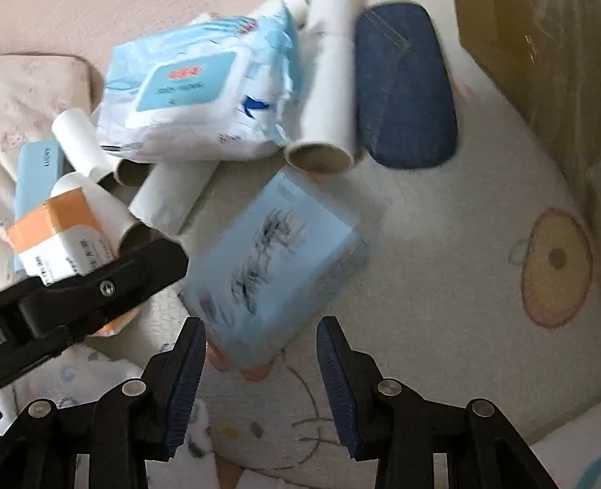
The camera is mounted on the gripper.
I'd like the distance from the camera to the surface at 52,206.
Maybe 0.185 m.
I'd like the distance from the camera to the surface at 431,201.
Maybe 0.187 m.
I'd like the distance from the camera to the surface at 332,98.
Maybe 0.197 m.
